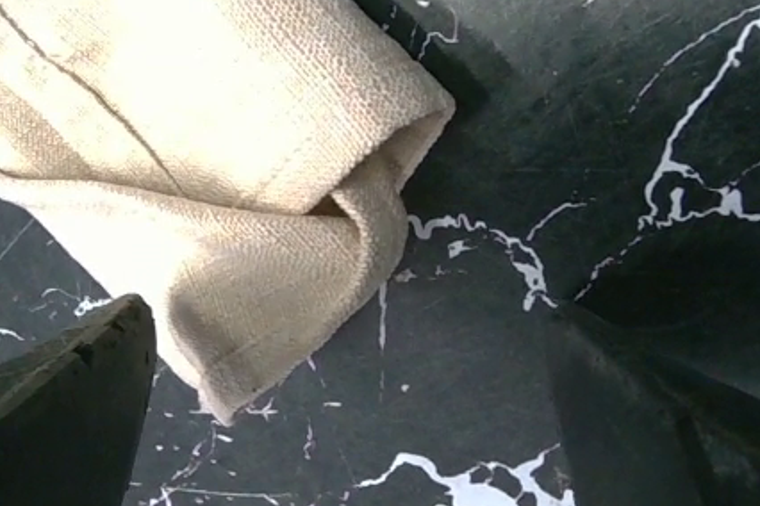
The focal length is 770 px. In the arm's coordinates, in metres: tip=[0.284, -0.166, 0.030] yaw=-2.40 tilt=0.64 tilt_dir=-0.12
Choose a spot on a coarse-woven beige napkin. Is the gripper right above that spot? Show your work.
Coarse-woven beige napkin: at (198, 114)
Spot straight below the gripper: (348, 310)
Error right in the picture ≈ -0.031 m
Error up in the picture ≈ 0.036 m
Picture right, in the arm's axes = (cos(yaw), sin(yaw)) = (cos(-2.40), sin(-2.40)) = (-0.737, -0.675)
Picture up, in the arm's axes = (-sin(yaw), cos(yaw)) = (0.675, -0.737)
Move = error right × picture right + error up × picture up = -0.031 × (-0.737, -0.675) + 0.036 × (0.675, -0.737) = (0.047, -0.006) m
New position = tip + move = (0.284, -0.166) + (0.047, -0.006) = (0.331, -0.172) m
Distance to move = √(0.047² + (-0.006)²) = 0.047 m
Lined up (within 0.02 m)? 0.047 ≥ 0.02, so no
